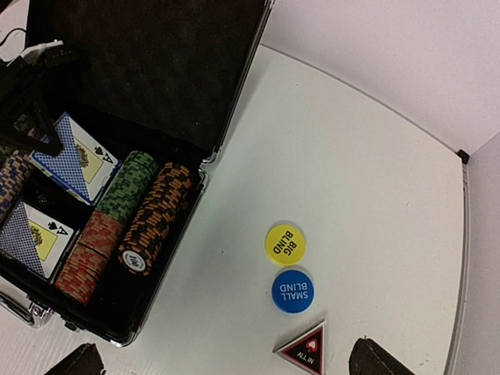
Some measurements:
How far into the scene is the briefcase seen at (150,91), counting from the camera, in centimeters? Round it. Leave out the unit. 32
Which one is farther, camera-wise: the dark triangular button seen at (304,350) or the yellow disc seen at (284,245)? yellow disc
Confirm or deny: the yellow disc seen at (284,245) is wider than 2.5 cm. yes
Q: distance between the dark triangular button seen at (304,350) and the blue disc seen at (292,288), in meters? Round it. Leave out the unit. 0.07
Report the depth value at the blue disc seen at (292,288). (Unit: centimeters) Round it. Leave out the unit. 33
